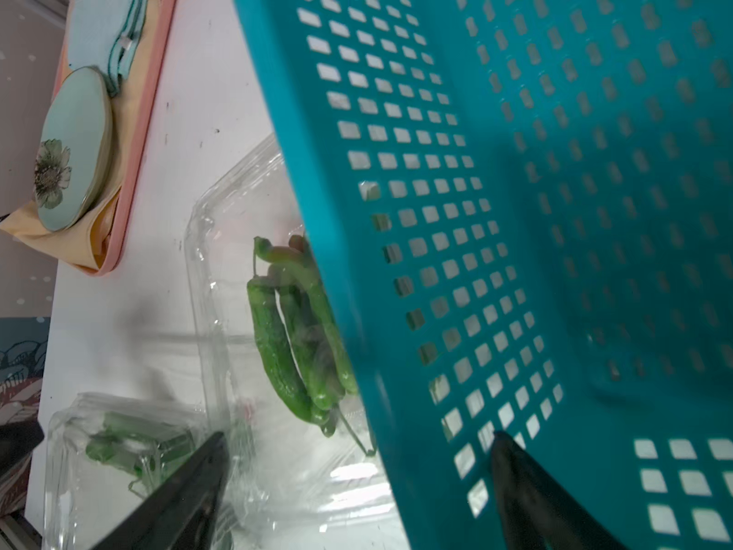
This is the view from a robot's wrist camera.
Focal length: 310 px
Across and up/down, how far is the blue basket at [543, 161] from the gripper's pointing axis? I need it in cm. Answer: Right: 8.8 centimeters; up: 6.6 centimeters
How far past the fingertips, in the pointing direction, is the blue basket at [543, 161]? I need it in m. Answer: Around 0.094 meters
